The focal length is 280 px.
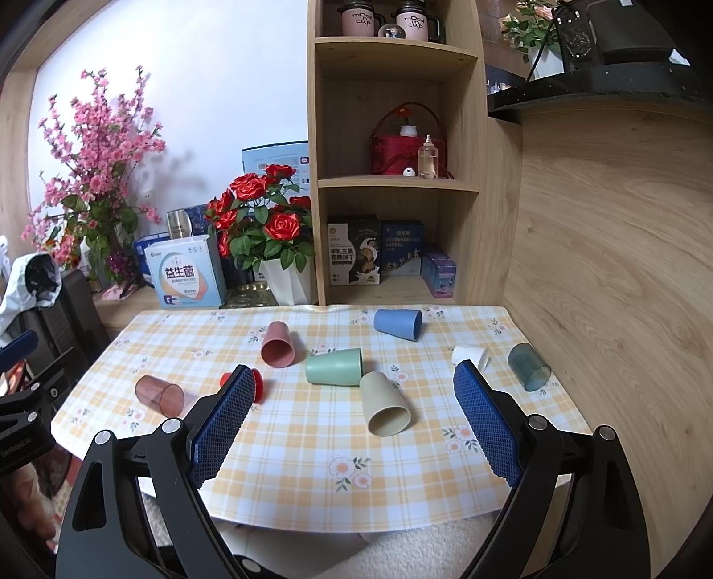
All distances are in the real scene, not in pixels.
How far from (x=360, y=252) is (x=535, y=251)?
21.74 inches

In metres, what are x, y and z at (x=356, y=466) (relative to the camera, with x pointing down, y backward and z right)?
(0.259, -0.363, 0.007)

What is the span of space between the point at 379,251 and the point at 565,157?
0.653 meters

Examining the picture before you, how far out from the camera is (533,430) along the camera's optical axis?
65 millimetres

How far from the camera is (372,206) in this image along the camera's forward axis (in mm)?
982

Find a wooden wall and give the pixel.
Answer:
(602, 267)

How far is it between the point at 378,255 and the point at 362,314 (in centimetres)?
26.7

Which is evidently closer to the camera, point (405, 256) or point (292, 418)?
point (292, 418)

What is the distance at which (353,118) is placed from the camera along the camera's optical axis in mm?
826

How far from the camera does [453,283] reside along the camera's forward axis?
0.853m

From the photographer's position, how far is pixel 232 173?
36.63 inches

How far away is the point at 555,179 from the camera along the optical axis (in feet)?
1.476

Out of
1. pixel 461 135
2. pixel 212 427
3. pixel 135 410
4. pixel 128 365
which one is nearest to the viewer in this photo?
pixel 212 427

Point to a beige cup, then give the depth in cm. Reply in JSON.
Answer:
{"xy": [384, 404], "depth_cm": 39.2}

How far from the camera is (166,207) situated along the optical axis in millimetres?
970

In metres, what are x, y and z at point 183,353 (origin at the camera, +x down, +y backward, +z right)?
(0.146, -0.597, -0.429)

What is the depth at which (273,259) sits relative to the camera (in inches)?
27.27

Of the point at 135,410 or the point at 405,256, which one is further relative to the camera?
the point at 405,256

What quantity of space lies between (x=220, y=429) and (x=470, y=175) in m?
0.787
